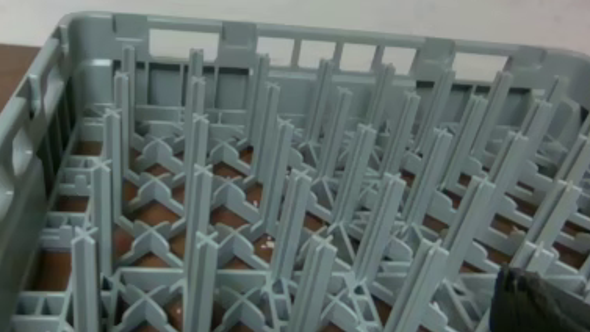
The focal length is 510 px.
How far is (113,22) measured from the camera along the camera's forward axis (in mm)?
388

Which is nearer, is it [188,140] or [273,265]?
[273,265]

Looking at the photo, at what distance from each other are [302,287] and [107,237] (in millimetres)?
111

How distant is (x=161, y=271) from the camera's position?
29.2cm

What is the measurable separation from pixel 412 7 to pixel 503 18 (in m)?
0.107

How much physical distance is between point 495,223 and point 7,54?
0.507 meters

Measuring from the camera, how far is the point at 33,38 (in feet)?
1.756

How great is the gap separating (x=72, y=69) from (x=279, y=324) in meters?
0.255

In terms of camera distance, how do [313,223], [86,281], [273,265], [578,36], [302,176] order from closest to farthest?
[86,281] < [302,176] < [273,265] < [313,223] < [578,36]

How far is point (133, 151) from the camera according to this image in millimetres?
398

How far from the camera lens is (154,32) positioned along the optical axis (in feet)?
1.816

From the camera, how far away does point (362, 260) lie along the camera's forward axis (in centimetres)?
31.8

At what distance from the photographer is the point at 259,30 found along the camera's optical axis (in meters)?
0.419

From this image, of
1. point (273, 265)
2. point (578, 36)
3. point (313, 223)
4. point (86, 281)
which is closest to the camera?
point (86, 281)

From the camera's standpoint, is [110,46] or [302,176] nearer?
[302,176]

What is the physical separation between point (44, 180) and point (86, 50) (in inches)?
5.19

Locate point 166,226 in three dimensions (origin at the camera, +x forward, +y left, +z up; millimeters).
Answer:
(328, 84, -39)

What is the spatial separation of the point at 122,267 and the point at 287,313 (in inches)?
3.96

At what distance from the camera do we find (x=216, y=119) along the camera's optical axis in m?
0.439

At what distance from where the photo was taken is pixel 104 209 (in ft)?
0.855

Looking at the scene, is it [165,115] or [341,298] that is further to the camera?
[165,115]

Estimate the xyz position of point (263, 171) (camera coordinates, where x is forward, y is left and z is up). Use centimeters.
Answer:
(38.0, 2.4, -0.4)

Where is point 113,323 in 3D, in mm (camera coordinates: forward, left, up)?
(266, 97, -84)
